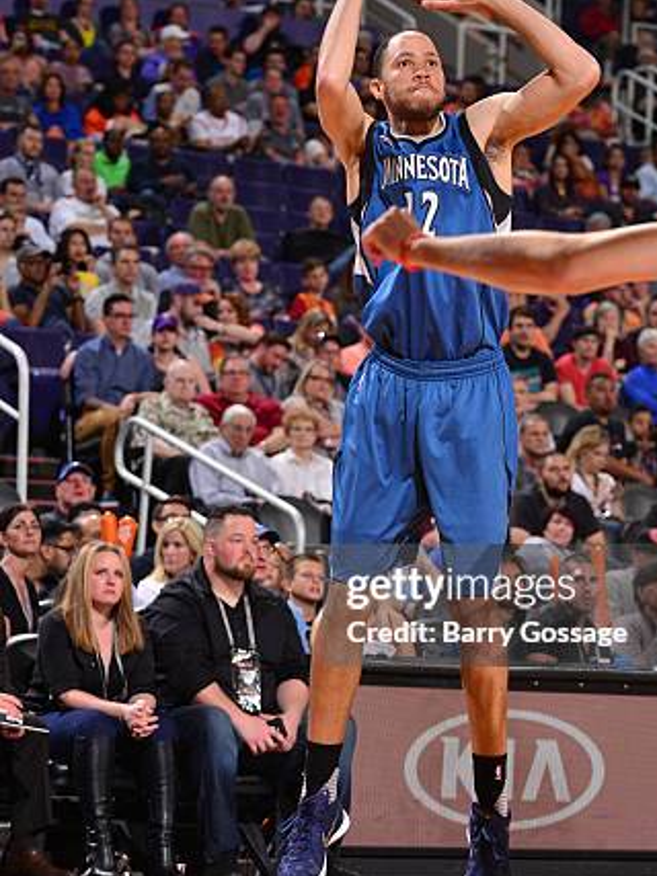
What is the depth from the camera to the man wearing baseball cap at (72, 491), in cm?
971.1
